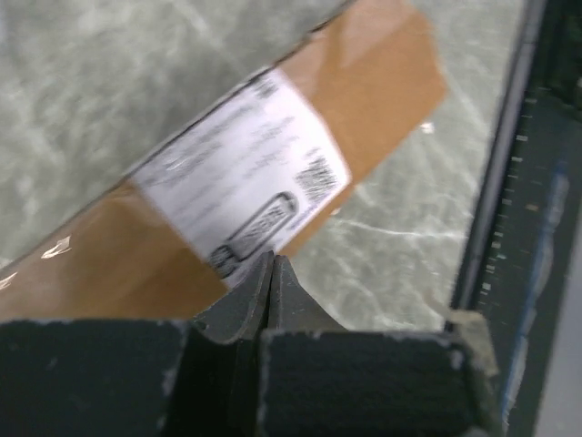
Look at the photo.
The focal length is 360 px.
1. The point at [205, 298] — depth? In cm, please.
approx. 14.4 cm
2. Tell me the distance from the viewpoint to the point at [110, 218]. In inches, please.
approx. 5.3 in
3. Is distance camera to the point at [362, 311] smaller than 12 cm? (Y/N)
N
